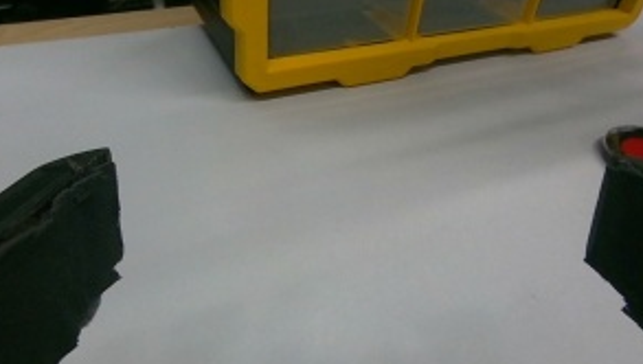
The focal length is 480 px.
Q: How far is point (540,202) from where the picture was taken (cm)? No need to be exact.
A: approximately 27 centimeters
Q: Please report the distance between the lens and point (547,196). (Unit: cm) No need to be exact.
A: approximately 27 centimeters
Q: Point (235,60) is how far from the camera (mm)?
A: approximately 307 millimeters
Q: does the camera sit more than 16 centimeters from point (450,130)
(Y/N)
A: Y
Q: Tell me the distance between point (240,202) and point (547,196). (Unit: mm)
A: approximately 171 millimeters
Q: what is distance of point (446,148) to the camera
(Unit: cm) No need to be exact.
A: approximately 30 centimeters
